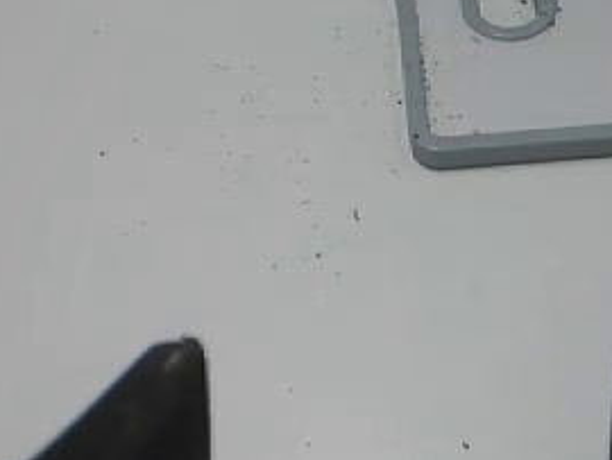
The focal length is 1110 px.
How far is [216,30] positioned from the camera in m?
0.480

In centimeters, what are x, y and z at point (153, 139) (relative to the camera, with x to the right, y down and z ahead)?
(-6.1, -3.6, 44.9)

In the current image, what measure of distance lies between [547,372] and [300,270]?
0.312 feet

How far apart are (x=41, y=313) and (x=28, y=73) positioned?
0.120 metres

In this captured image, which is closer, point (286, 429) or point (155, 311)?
point (286, 429)

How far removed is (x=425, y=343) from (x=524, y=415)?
0.137ft

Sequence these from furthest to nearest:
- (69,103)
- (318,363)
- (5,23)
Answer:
(5,23), (69,103), (318,363)

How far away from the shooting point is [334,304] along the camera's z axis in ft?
1.300

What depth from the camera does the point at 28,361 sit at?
1.302 feet

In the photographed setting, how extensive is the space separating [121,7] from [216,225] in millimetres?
130

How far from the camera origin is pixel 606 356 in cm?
37.3

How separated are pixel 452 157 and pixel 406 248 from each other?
42 mm

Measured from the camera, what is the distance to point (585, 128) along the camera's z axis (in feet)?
1.375

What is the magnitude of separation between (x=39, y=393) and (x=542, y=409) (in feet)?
0.551

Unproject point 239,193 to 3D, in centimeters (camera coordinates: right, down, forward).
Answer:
(-2.5, -1.4, 42.9)

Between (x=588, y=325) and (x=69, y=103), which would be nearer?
(x=588, y=325)

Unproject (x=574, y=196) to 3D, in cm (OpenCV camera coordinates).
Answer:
(10.1, -1.3, 41.3)

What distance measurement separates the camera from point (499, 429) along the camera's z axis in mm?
363

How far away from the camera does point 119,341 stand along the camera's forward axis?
1.304 ft

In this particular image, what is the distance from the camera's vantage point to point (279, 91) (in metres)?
0.456

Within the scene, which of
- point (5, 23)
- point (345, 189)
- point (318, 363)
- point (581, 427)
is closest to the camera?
point (581, 427)

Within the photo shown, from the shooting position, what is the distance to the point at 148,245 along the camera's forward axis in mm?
419
